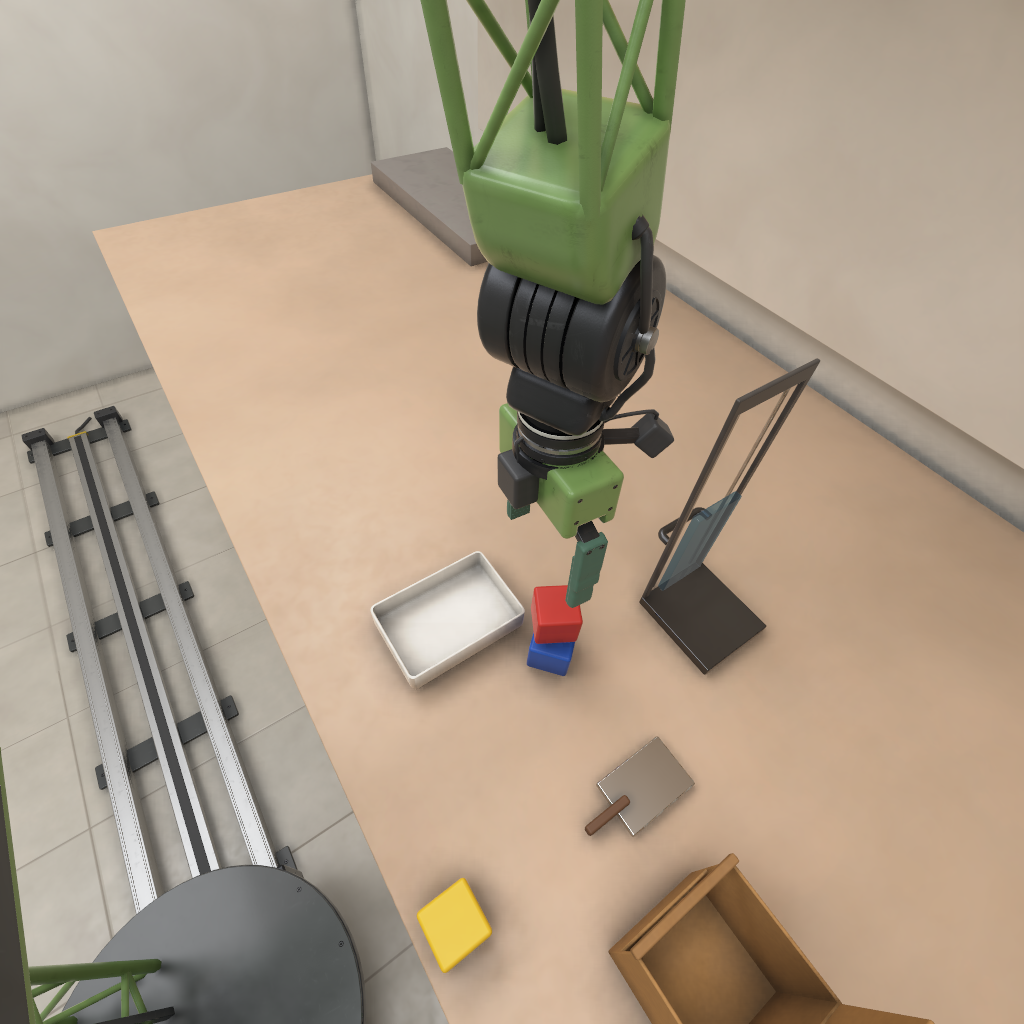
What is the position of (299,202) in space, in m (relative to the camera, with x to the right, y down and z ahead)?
(-0.535, -0.779, 1.386)

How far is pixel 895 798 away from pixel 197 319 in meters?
1.319

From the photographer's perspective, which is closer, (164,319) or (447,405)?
(447,405)

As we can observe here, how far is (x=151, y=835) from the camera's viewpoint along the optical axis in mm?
1264

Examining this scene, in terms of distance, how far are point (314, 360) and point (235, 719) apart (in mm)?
985

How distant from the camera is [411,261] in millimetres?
1238

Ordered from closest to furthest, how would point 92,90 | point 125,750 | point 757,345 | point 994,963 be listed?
1. point 994,963
2. point 757,345
3. point 125,750
4. point 92,90

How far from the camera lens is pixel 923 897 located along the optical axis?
54.4 centimetres

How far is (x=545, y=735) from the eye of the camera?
0.621 m

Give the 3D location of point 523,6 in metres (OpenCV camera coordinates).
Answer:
(0.025, -1.082, 1.178)

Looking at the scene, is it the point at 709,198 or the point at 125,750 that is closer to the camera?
the point at 709,198

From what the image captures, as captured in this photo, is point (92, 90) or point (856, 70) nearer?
point (856, 70)

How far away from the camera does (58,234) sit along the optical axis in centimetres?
180.5

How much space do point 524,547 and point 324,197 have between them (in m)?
1.175

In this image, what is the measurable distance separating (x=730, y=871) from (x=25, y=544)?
2.124m

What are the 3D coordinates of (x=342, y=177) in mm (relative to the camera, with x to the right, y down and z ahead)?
(-671, -1323, 2177)

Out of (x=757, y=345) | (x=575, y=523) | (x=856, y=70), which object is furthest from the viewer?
(x=757, y=345)

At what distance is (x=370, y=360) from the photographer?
1015 millimetres

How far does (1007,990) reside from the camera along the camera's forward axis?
50.3cm

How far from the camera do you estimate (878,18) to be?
0.704 metres

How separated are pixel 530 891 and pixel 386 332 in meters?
0.933

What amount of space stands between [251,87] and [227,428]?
1.635 metres

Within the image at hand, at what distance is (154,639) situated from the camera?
1.551m
